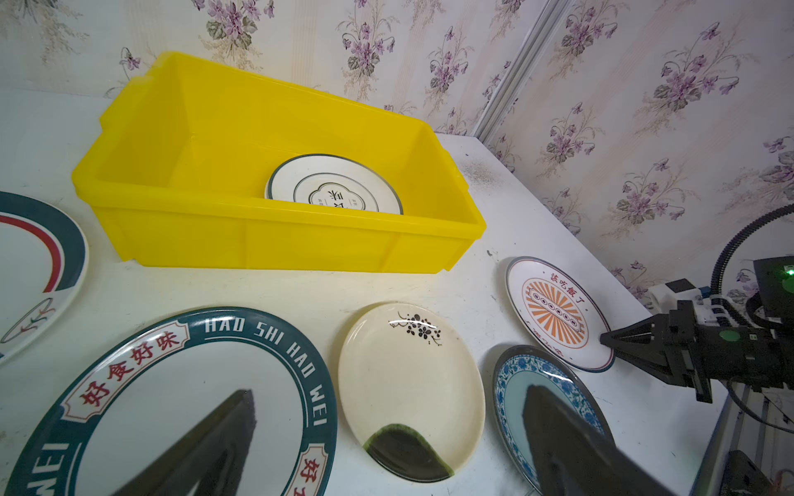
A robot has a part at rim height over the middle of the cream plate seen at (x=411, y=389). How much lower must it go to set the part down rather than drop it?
About 1.6 centimeters

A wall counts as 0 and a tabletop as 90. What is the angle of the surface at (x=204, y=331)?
About 63°

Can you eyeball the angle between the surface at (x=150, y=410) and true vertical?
About 86°

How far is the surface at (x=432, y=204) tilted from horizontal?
About 87°

